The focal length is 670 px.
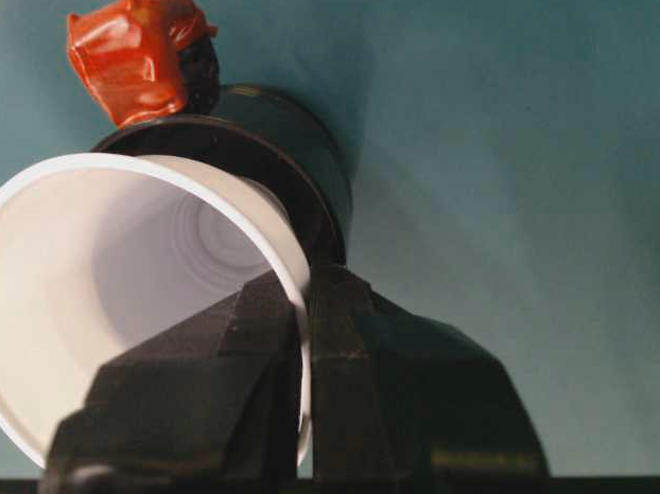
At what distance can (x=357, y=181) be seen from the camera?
0.720 feet

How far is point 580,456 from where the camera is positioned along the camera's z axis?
25.6 cm

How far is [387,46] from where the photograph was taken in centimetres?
20.3

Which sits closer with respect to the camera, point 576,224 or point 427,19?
point 427,19

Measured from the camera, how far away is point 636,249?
0.22 m

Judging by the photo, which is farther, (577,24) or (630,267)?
(630,267)

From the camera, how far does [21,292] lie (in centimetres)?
13.5

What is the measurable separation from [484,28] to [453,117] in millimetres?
28

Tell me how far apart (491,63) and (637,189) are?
64mm

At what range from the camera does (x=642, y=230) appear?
22.0cm

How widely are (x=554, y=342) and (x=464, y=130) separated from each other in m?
0.09

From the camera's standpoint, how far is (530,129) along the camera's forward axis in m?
0.21

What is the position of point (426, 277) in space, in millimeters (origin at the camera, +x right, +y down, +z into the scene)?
(33, 11, 231)

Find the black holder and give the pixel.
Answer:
[297,142]

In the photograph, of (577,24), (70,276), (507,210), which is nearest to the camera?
(70,276)

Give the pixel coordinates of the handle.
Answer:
[138, 52]

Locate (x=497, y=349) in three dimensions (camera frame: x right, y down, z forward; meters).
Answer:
(0.061, 0.037, 0.240)

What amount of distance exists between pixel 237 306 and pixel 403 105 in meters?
0.13

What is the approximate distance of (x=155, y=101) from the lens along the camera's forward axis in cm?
13.4
